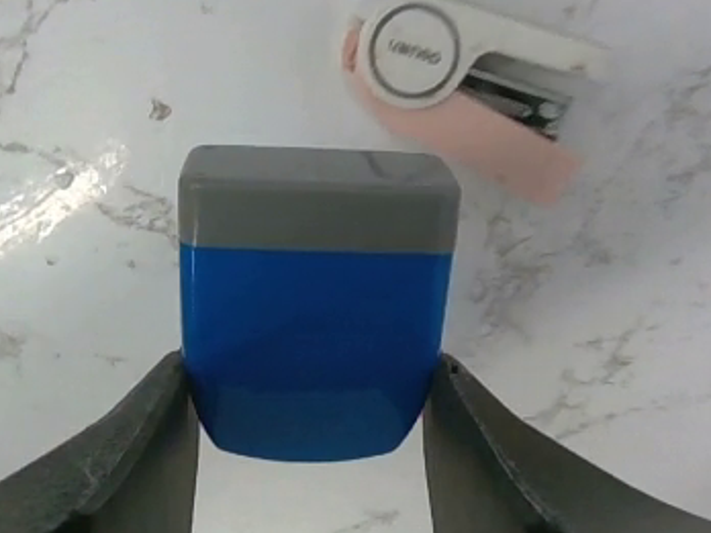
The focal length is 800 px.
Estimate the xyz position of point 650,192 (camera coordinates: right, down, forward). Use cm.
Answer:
(8.4, -2.1, 23.2)

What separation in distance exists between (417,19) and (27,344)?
0.435ft

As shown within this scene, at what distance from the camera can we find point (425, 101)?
0.605 ft

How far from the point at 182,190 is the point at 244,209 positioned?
0.034 ft

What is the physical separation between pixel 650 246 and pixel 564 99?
63 mm

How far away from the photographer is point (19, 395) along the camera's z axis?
217mm

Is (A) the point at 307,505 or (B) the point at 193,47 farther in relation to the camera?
(A) the point at 307,505

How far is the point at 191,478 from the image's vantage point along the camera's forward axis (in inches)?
5.34

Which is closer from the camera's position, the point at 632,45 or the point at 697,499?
the point at 632,45

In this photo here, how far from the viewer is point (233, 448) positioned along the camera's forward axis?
141 millimetres

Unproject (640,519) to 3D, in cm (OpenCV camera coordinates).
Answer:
(2.7, 2.4, 7.7)

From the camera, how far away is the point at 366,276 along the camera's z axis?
0.130 meters

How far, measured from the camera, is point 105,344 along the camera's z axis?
8.54 inches

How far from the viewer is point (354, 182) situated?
0.411 ft

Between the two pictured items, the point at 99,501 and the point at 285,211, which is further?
the point at 285,211

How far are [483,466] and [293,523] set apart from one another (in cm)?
16.2

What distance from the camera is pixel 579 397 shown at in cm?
24.9
